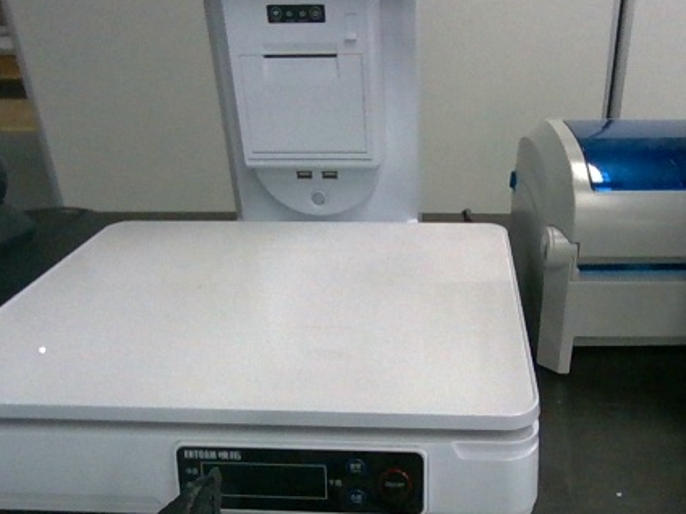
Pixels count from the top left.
[INFO] lateral correction for the blue lid at (651, 236): Right
